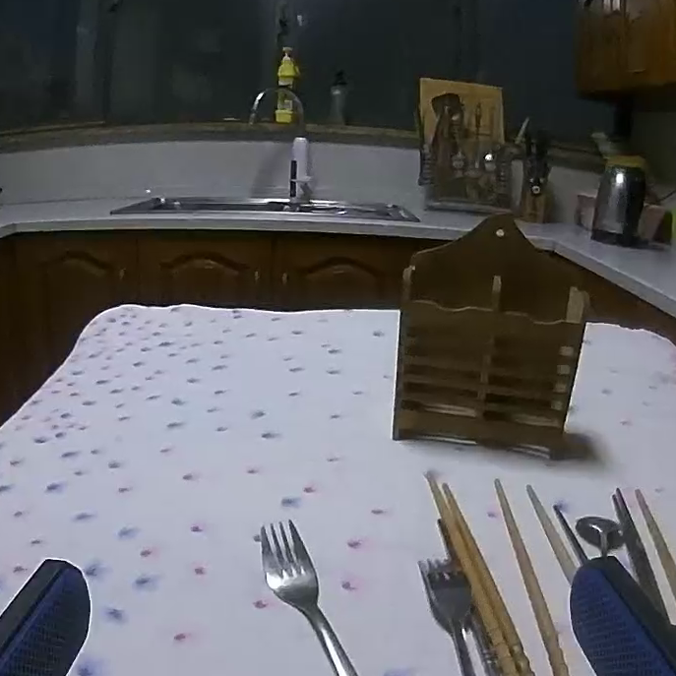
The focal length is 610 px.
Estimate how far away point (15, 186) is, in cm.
189.0
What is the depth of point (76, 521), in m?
0.365
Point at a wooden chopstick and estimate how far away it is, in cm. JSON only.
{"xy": [520, 551], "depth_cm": 36.3}
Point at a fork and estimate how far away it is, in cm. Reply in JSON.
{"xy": [284, 560], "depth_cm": 34.0}
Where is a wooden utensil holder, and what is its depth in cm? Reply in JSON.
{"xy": [493, 316], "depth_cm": 45.2}
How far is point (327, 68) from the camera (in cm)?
192.6
